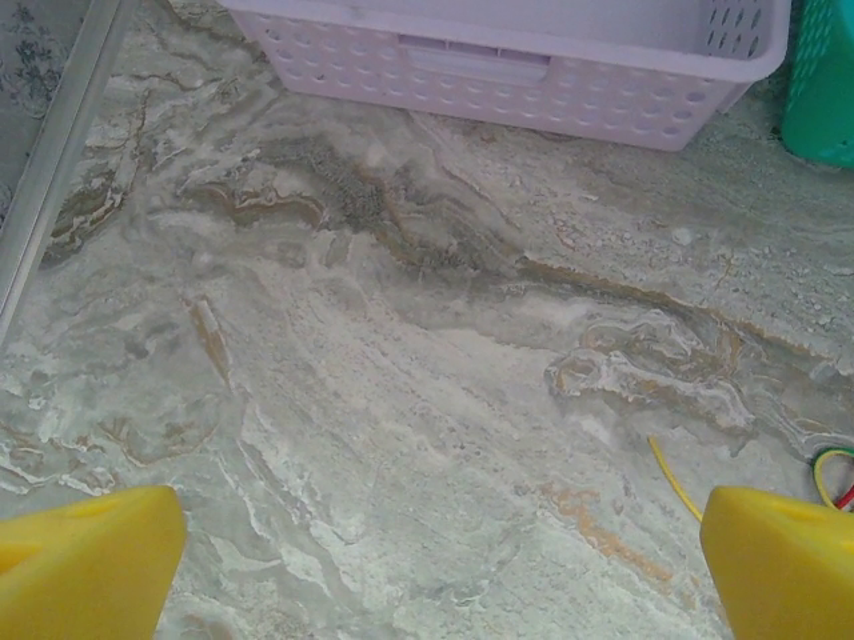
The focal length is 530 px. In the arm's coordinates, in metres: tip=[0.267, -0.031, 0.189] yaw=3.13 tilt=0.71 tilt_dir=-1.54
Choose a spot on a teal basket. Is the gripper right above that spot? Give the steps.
Teal basket: at (819, 107)
Going straight down, the gripper lands at: (455, 481)
Error right in the picture: about 0.173 m
Error up in the picture: about 0.168 m
Picture right, in the arm's axes = (cos(yaw), sin(yaw)) = (cos(3.13), sin(3.13)) = (-1.000, 0.012)
Picture up, in the arm's axes = (-sin(yaw), cos(yaw)) = (-0.012, -1.000)
Move = error right * picture right + error up * picture up = 0.173 * (-1.000, 0.012) + 0.168 * (-0.012, -1.000) = (-0.175, -0.166) m
Goal = tip + move = (0.267, -0.031) + (-0.175, -0.166) = (0.092, -0.197) m
Length of the move = sqrt((-0.175)^2 + (-0.166)^2) = 0.241 m
Lined up (within 0.02 m)? 0.241 >= 0.02, so no
